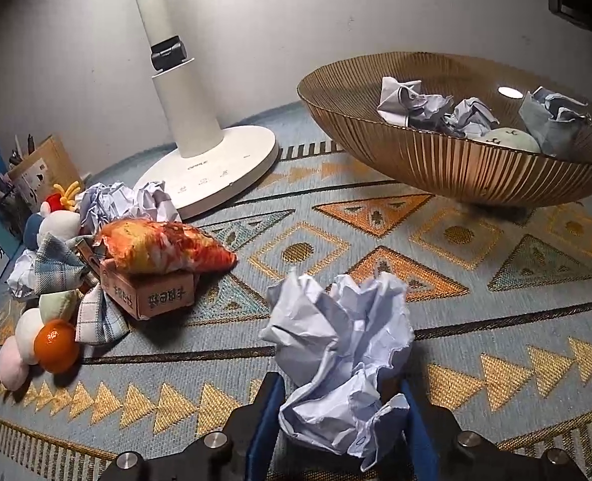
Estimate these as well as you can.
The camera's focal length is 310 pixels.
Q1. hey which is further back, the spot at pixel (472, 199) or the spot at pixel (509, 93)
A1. The spot at pixel (509, 93).

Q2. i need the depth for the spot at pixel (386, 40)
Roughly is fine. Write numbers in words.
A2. Twenty-nine centimetres.

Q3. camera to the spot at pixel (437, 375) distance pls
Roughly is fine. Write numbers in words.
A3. Eleven centimetres.

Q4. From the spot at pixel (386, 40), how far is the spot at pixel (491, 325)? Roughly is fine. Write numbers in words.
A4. Thirty-two centimetres.

